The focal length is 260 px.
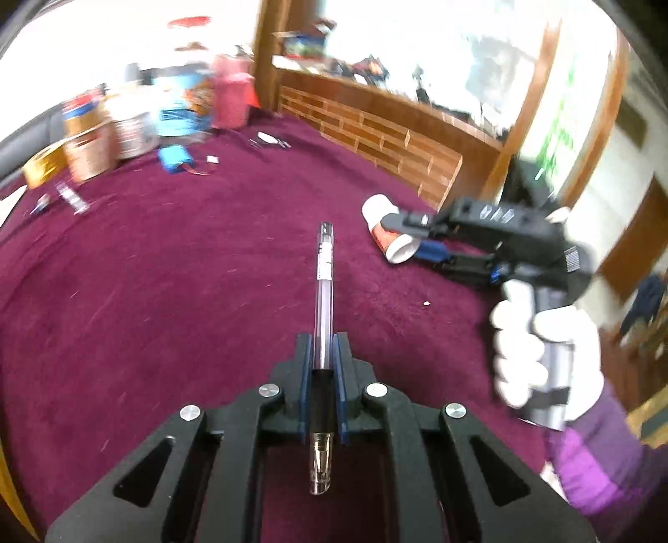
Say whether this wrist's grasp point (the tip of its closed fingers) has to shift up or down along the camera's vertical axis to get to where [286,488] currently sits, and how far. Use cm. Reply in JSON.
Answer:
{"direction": "down", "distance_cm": 8.5}

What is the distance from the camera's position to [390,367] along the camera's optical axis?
17.2 cm

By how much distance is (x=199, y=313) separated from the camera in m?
0.170

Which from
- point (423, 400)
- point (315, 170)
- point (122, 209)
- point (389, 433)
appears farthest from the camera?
point (315, 170)

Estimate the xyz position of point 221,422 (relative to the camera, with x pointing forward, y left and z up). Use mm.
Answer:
(63, 30, -44)

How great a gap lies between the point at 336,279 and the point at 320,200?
119mm

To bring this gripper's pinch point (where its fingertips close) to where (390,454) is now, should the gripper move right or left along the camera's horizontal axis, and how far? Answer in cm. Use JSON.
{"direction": "right", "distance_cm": 1.7}

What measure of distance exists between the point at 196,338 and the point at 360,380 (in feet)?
0.403

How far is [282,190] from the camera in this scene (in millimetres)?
294

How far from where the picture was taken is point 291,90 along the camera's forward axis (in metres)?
1.024

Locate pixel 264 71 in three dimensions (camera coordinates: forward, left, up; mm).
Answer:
(1096, 320, 1149)

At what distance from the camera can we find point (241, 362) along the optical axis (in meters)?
0.154

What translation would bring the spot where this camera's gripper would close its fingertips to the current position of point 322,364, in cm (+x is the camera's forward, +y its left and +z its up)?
(-2.4, -0.1, -0.4)

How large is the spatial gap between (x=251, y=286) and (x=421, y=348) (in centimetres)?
14.2

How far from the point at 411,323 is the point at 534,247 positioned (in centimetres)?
11.6

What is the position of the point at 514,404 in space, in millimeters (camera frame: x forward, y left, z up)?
(131, -142, -95)

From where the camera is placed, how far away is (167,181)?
270 mm

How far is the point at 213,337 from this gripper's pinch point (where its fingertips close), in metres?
0.079

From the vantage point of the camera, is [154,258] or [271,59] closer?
[154,258]

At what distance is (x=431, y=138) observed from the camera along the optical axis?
0.714 m

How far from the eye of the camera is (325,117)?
0.947 m

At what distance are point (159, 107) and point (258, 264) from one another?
323 mm

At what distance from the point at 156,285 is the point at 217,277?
0.053 meters

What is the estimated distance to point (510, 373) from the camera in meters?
0.140

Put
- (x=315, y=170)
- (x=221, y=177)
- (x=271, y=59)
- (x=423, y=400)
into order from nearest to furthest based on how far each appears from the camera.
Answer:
(x=423, y=400) < (x=221, y=177) < (x=315, y=170) < (x=271, y=59)

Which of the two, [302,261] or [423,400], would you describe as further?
[302,261]

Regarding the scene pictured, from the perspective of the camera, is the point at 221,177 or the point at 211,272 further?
the point at 221,177
